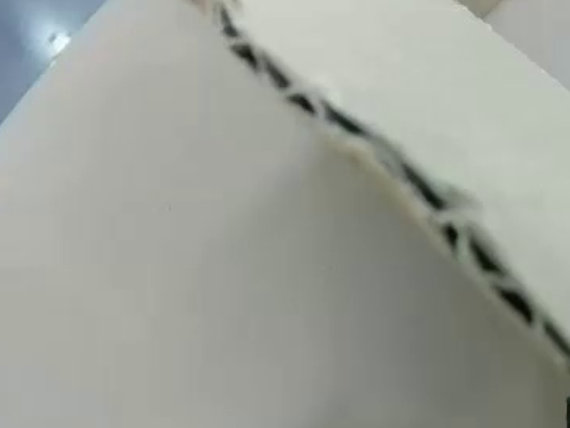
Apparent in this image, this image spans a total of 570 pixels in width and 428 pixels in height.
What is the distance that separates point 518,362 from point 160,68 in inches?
9.25

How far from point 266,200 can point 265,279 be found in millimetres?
37

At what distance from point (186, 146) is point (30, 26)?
64.44 inches

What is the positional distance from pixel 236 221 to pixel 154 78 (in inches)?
3.88

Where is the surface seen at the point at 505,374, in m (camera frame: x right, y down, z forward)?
(0.091, 0.067, 0.220)

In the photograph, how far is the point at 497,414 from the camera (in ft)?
0.72

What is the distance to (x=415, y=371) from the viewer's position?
0.765ft

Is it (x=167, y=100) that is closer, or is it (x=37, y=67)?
(x=167, y=100)

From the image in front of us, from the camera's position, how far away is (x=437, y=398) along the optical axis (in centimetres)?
22.8

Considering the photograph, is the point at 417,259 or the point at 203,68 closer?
the point at 417,259

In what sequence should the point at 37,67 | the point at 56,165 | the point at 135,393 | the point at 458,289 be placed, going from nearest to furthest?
the point at 458,289 → the point at 135,393 → the point at 56,165 → the point at 37,67

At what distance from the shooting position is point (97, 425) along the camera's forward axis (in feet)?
0.92

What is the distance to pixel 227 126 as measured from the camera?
0.29 metres

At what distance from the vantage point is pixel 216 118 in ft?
0.95

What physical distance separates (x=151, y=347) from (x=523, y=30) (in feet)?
0.78

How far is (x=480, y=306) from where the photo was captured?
0.751 feet

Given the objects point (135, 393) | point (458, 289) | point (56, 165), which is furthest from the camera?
point (56, 165)

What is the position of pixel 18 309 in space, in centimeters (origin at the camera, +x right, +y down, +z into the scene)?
(-16.0, 5.4, 31.4)

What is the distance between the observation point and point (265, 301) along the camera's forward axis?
0.26 meters

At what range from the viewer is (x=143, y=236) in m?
0.29

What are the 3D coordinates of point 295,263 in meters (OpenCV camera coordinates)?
(0.004, 0.023, 0.260)

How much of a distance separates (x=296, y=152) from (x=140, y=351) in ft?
0.41

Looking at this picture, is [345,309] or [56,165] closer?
[345,309]
